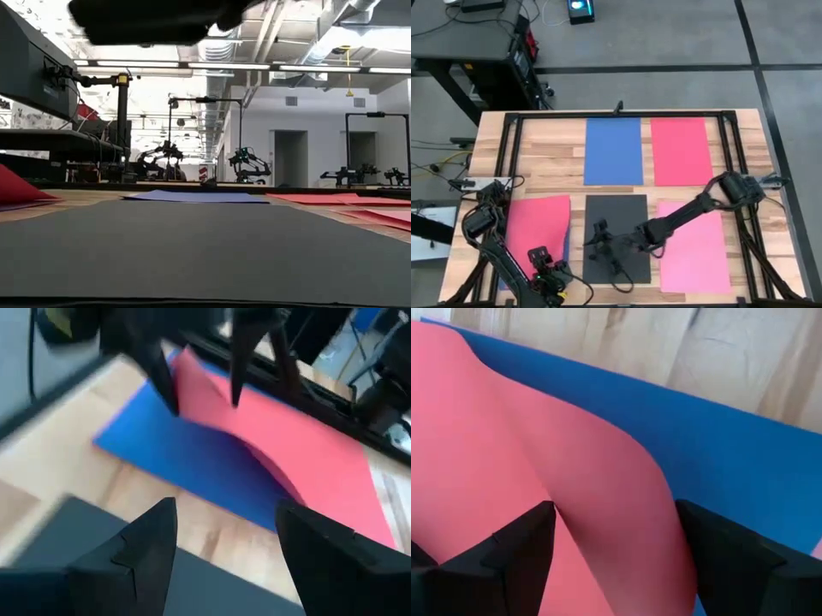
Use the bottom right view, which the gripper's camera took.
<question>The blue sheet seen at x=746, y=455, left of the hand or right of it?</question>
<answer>right</answer>
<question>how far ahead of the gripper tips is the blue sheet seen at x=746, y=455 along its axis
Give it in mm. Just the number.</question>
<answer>29</answer>
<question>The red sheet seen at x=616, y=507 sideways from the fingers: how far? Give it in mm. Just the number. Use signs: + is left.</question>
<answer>1</answer>
